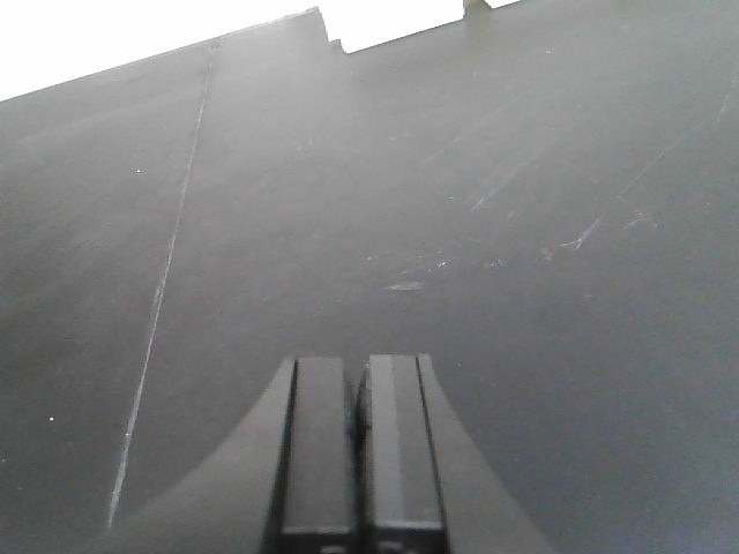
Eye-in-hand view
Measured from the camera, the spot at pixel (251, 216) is 403 millimeters away.
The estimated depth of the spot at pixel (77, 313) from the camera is 367 millimeters.
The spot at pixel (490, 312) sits 278 millimeters from the camera.
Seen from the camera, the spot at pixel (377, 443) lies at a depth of 87 millimeters.
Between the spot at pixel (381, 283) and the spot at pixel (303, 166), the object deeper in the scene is the spot at pixel (303, 166).
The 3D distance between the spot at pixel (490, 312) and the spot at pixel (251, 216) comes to 195 millimeters.
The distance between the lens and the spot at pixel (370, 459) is 85 millimeters.
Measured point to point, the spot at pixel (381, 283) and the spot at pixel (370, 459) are 229 millimeters apart.
